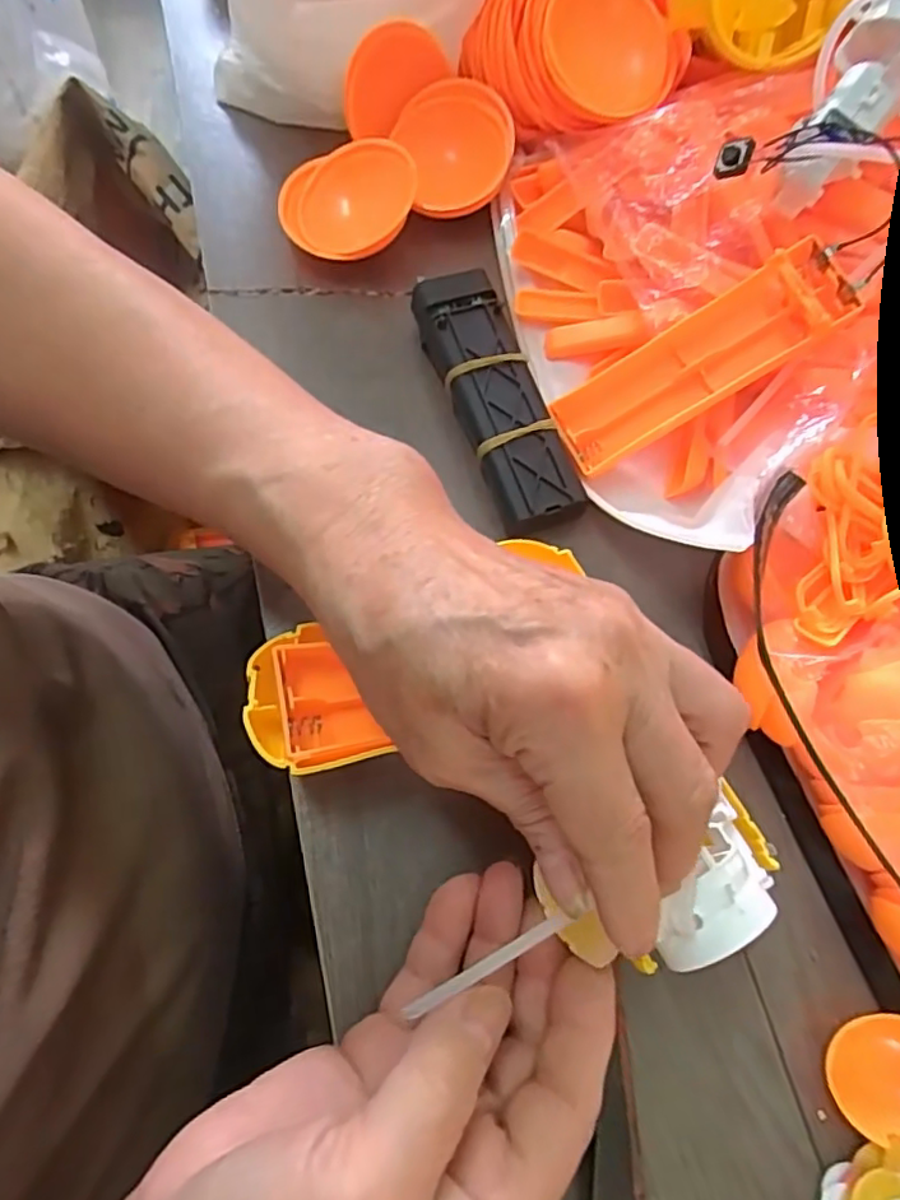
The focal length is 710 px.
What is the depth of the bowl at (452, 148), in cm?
31.6
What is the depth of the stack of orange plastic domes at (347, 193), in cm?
31.0
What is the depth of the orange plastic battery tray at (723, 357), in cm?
27.2
